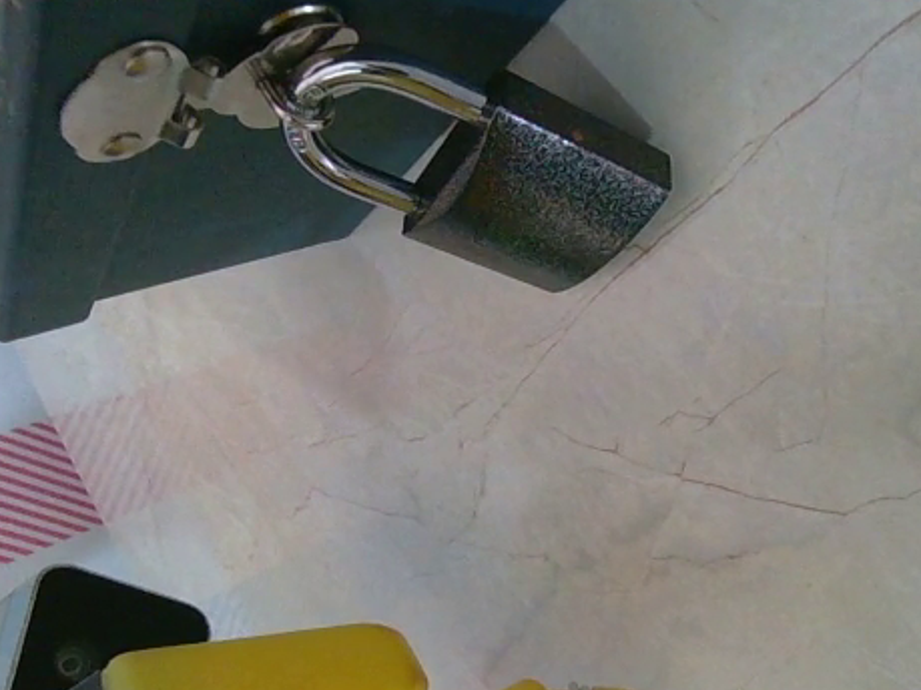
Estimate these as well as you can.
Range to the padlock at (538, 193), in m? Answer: 0.108
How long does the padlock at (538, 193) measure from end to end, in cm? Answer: 5.0
